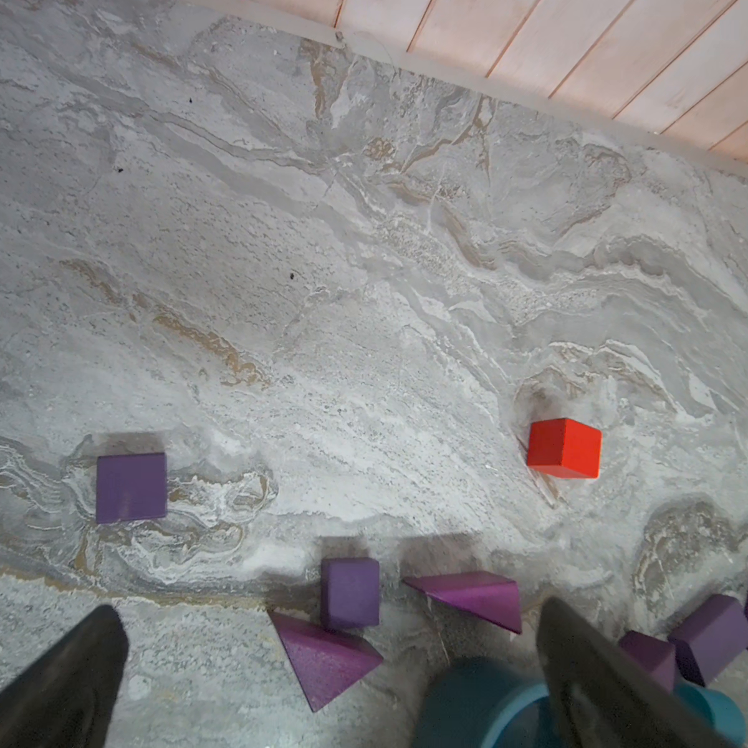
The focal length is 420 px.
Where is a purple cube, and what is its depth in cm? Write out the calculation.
Pixel: (350, 593)
Edges: (321, 594), (379, 594)
Size in the image = 379 − 321 = 58 px
Real size ≈ 3.1 cm
Distance from the camera = focal length × real size / size in the image = 420 × 3.1 / 58 = 22.4 cm
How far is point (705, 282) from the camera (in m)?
0.367
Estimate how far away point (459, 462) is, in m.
0.266
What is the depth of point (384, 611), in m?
0.236
